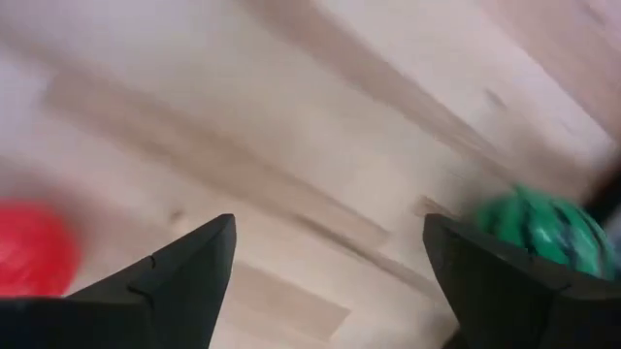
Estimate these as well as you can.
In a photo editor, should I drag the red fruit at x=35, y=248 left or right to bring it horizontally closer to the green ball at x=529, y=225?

right

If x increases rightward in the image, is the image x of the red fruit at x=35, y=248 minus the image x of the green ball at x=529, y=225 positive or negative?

negative

